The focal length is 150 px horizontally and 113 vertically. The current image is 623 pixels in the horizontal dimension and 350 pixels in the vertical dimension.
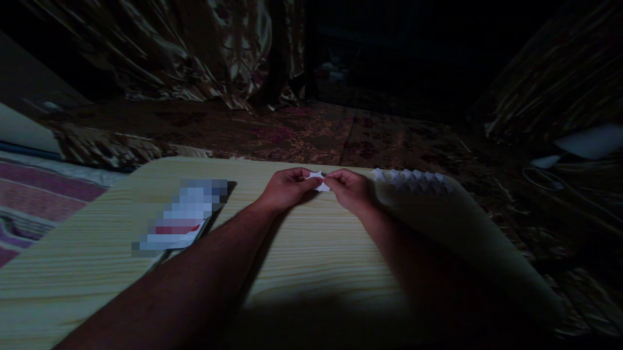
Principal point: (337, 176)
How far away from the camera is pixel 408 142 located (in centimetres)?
96.7

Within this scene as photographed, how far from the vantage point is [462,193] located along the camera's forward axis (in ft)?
1.382

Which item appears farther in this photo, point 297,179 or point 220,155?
point 220,155

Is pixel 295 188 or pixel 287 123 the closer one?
pixel 295 188

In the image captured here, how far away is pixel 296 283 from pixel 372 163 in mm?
642

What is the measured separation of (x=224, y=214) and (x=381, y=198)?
31.8 cm

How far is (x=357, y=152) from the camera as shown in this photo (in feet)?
2.651

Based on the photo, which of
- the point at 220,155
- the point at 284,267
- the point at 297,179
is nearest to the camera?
the point at 284,267

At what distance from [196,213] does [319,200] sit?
0.747ft

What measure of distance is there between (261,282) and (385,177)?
362 millimetres

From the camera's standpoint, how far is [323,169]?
1.277ft

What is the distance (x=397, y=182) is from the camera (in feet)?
1.334

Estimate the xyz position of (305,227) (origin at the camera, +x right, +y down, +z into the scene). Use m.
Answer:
(-0.058, 0.123, 0.281)

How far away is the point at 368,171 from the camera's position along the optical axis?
0.417m

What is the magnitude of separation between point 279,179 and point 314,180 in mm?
60

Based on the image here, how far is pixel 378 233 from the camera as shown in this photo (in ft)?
0.813

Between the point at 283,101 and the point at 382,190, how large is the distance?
111.7cm

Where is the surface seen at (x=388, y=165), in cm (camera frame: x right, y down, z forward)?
(24.7, -6.9, 75.2)

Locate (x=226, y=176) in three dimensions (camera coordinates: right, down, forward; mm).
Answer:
(-238, 2, 332)

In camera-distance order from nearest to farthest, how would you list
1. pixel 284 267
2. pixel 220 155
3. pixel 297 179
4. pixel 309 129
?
pixel 284 267
pixel 297 179
pixel 220 155
pixel 309 129

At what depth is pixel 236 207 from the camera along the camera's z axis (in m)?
0.295

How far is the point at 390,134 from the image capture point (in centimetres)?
101.0

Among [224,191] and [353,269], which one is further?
[224,191]
